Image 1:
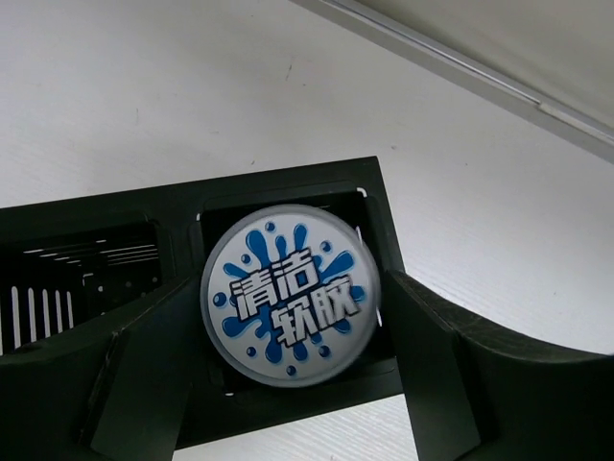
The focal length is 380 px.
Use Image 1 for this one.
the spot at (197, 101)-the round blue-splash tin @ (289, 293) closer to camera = The round blue-splash tin @ (289, 293).
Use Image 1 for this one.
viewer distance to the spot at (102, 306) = 24.7 centimetres.
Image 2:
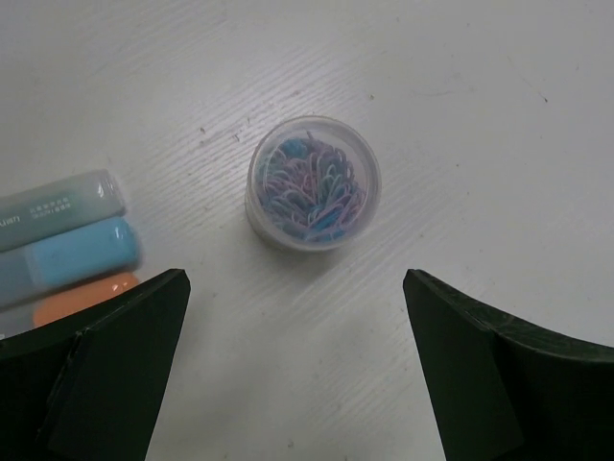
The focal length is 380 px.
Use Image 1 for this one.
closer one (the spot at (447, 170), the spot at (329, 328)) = The spot at (329, 328).
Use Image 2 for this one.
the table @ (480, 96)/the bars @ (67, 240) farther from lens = The table.
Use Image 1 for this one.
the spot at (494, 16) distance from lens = 32.5 centimetres.
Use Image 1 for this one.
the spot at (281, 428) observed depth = 26.8 centimetres.
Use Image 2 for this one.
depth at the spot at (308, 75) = 21.9 centimetres.
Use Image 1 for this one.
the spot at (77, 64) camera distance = 30.3 centimetres.
